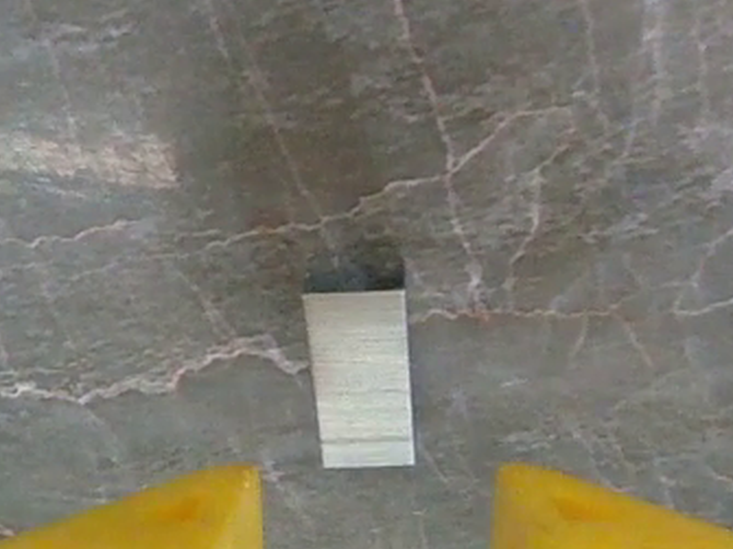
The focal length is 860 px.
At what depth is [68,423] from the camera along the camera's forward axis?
0.398 ft

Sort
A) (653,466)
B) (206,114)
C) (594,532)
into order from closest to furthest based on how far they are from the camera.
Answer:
(594,532) < (206,114) < (653,466)

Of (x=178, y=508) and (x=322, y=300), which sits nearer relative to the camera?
(x=178, y=508)

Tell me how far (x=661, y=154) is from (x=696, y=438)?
0.143ft

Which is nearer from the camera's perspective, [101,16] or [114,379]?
[101,16]

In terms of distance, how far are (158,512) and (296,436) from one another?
41 mm

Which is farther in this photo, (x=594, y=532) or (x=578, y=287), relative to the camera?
(x=578, y=287)

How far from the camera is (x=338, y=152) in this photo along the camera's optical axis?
0.326ft

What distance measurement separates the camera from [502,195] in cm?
10.2

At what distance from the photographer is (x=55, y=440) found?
12.3 cm

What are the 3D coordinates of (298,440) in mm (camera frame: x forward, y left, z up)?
(122, 9, -23)

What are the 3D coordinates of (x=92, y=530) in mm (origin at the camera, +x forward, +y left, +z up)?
(78, 24, -22)

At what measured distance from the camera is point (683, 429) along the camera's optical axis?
11.9 cm

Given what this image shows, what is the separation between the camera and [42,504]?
0.424 feet

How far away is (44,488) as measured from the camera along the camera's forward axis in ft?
0.42

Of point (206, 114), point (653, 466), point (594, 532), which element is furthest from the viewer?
point (653, 466)

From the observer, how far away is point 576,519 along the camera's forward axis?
7.9 cm

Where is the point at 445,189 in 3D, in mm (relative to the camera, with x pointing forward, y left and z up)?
(101, -9, 10)

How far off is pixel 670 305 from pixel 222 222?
57 millimetres

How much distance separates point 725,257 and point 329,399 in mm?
53

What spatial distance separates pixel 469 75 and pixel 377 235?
23 millimetres

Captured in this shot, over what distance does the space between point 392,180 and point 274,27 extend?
23mm

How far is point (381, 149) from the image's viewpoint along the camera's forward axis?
3.90 inches
